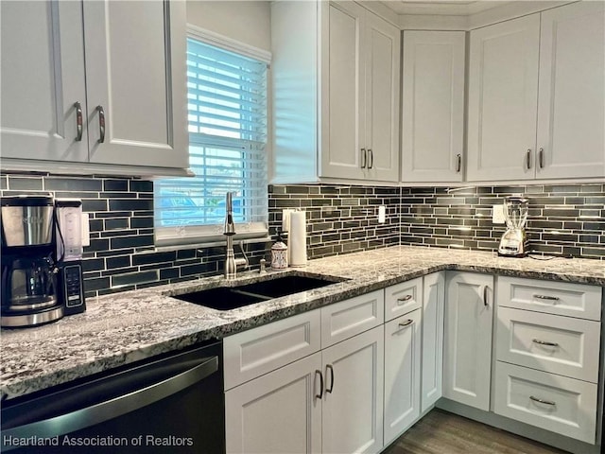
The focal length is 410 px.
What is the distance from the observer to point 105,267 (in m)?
1.63

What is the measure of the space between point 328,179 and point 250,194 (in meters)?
0.44

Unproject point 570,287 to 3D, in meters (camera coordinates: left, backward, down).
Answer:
(-1.32, -2.03, 0.30)

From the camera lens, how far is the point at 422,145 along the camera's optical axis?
270 cm

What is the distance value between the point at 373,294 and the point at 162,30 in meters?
1.36

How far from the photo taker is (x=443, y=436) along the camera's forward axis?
7.44 ft

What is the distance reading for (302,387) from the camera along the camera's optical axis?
5.11 feet

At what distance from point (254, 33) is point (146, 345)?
5.78 ft

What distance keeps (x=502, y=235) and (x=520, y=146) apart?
61 centimetres

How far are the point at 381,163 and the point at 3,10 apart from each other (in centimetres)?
194

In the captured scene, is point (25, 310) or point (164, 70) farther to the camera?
point (164, 70)

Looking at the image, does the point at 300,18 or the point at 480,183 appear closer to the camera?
the point at 300,18

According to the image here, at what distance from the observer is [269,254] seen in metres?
2.27

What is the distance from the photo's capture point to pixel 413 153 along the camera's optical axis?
8.86 ft

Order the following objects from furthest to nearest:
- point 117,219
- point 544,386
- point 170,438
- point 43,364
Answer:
point 544,386
point 117,219
point 170,438
point 43,364

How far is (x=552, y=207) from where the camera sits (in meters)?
2.62

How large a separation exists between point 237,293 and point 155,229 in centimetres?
47

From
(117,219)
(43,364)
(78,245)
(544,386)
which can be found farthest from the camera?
(544,386)

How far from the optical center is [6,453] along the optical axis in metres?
0.85

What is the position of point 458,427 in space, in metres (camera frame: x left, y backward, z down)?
(-0.89, -2.36, 1.14)

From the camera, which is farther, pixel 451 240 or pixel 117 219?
pixel 451 240

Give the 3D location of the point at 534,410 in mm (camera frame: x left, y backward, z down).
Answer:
(-1225, -2178, 971)

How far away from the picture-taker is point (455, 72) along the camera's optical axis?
104 inches
